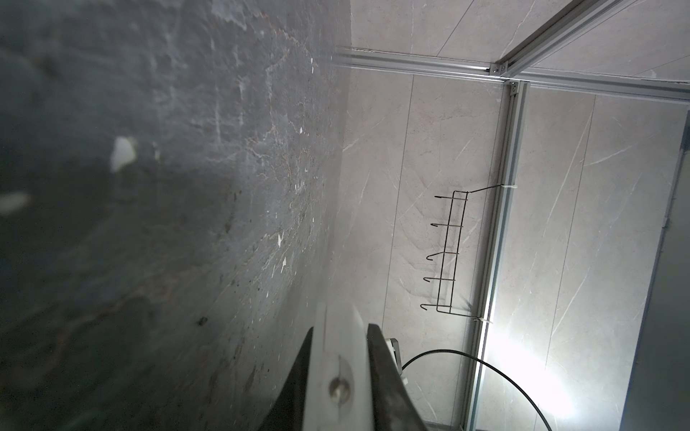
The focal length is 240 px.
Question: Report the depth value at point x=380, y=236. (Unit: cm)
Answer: About 73.4 cm

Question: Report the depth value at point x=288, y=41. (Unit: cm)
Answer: About 12.7 cm

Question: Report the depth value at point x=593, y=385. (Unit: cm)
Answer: About 73.9 cm

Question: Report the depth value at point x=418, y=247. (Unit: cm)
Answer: About 72.8 cm

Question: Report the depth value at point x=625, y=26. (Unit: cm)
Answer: About 46.0 cm

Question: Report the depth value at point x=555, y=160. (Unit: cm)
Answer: About 69.2 cm

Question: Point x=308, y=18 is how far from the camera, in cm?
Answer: About 16.5 cm

